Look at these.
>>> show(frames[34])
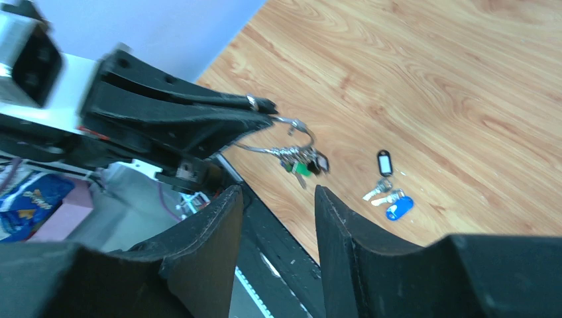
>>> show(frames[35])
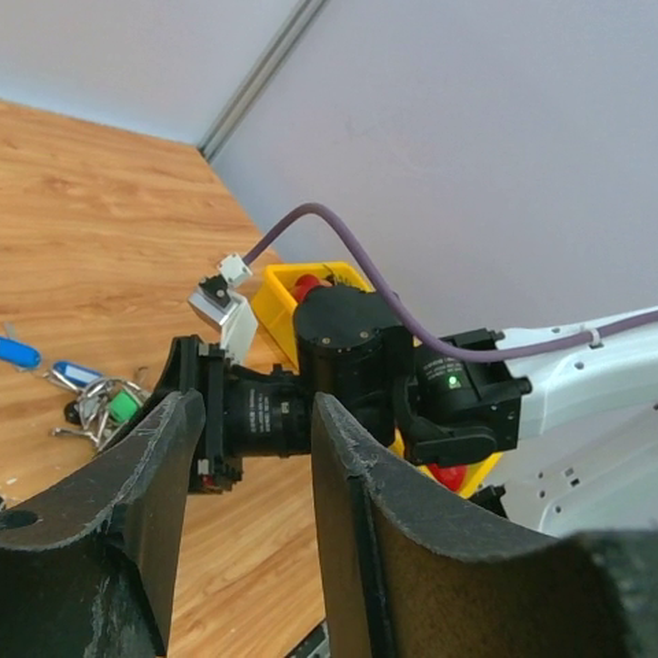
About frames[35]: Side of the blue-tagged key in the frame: left.
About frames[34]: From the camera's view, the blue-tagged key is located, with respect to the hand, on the right.
